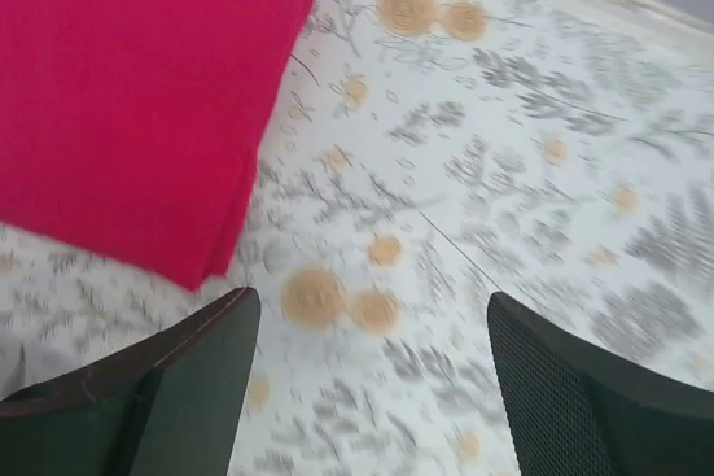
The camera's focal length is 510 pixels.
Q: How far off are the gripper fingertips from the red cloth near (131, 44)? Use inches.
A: 10.2 inches from the fingertips.
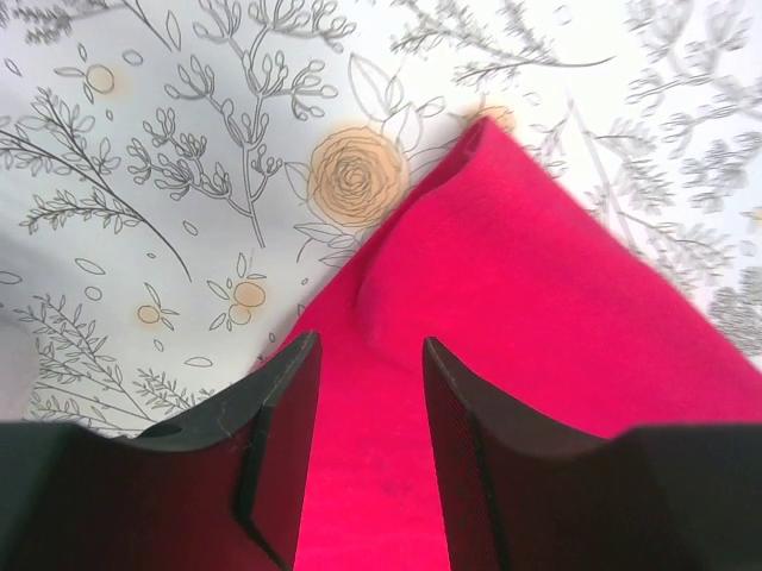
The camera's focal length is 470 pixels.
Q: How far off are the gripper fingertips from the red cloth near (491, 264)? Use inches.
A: 3.0 inches from the fingertips.
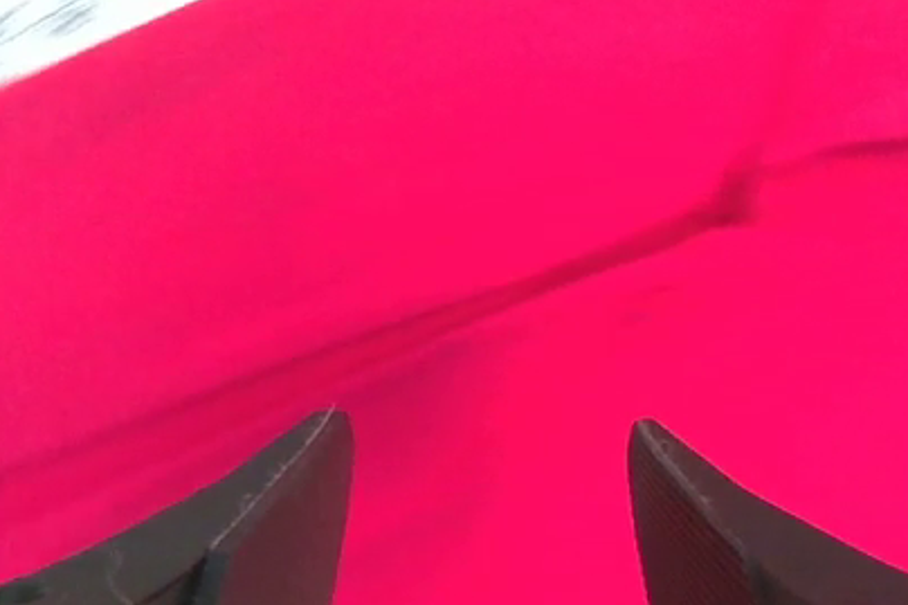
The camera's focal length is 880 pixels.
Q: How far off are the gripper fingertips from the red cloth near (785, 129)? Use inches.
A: 5.7 inches from the fingertips.
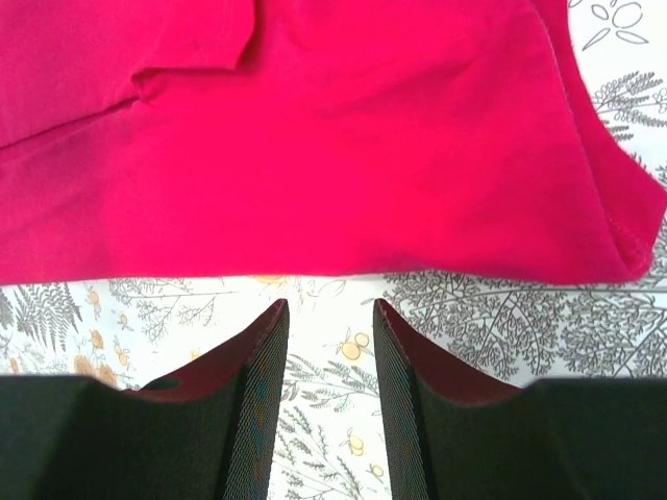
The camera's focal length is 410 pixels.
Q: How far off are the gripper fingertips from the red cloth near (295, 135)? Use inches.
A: 4.1 inches from the fingertips.
